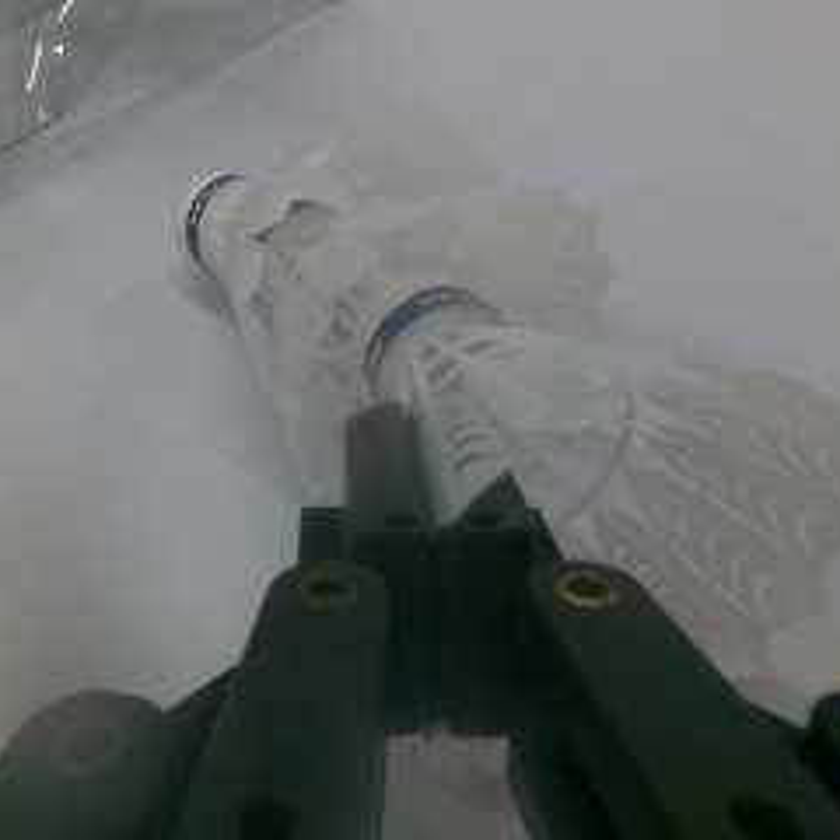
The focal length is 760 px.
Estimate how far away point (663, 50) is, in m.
0.239
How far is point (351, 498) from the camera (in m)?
0.085
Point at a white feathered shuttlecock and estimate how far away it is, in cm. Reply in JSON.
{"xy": [418, 278], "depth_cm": 13.9}
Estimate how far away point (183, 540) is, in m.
0.149
